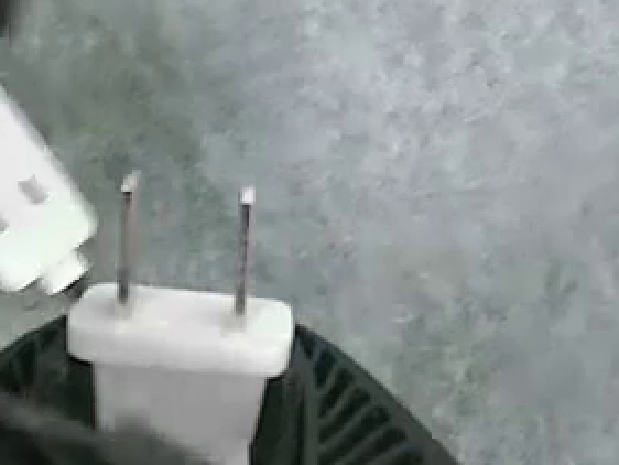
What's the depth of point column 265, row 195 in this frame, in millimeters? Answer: 283 mm
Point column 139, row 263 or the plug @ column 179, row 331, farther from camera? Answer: Point column 139, row 263
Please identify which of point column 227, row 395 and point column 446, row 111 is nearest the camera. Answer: Point column 227, row 395
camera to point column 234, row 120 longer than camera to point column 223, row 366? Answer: Yes
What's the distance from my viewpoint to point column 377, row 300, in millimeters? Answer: 295 mm
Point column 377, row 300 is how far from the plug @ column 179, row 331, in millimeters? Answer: 172 mm
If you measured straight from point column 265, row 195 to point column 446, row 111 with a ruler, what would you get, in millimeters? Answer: 60 mm
